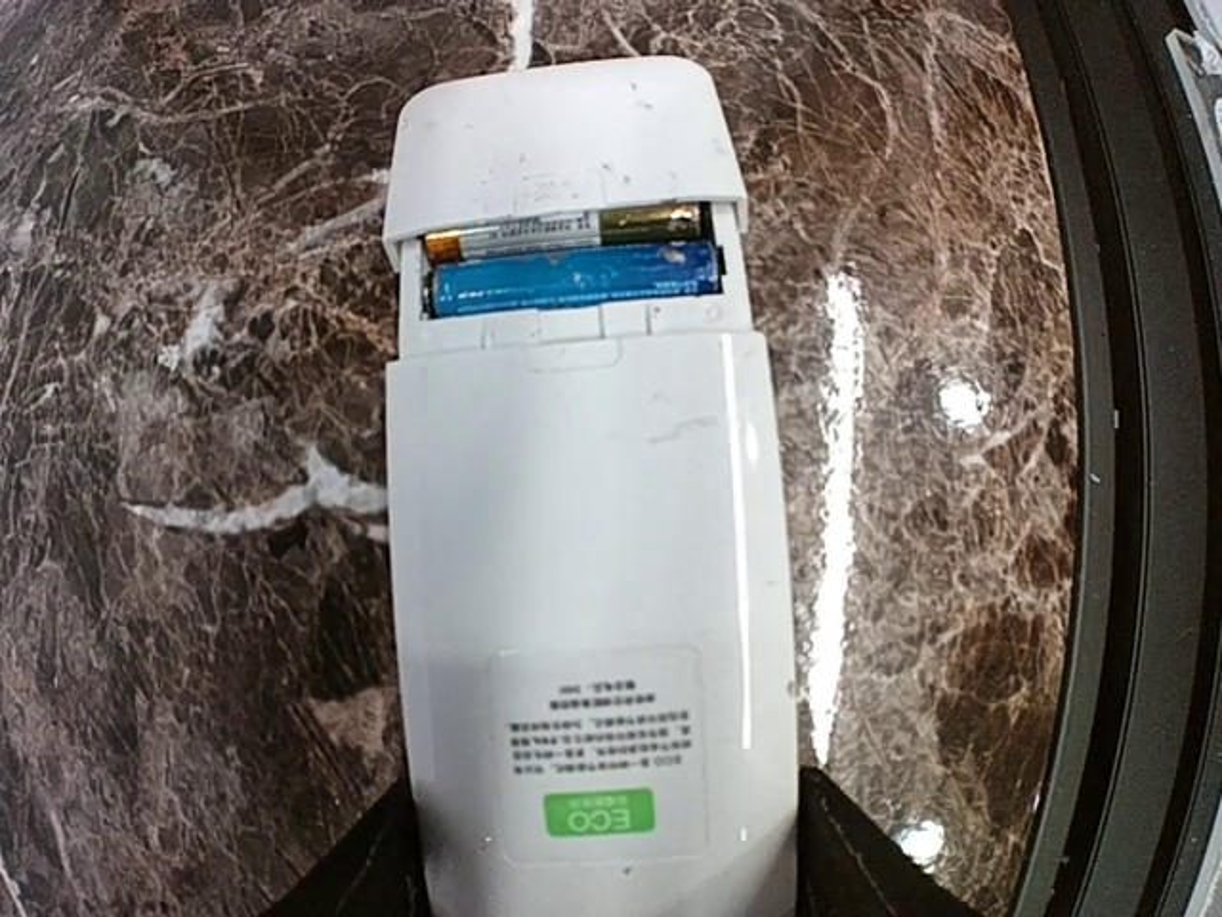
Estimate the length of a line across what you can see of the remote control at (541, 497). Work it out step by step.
Actual size ≈ 5.3 cm
Edges: (391, 506), (781, 483)
Apparent size = sqrt((781 - 391)^2 + (506 - 483)^2) = 391 px
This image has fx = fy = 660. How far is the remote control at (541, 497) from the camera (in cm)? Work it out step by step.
Depth = focal length * actual size / apparent size = 660 * 5.3 / 391 = 8.9 cm
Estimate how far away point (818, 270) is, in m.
0.105
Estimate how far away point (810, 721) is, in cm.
9.6
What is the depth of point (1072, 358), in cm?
10.1
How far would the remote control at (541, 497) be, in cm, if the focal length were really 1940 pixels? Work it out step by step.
Depth = focal length * actual size / apparent size = 1940 * 5.3 / 391 = 26.3 cm
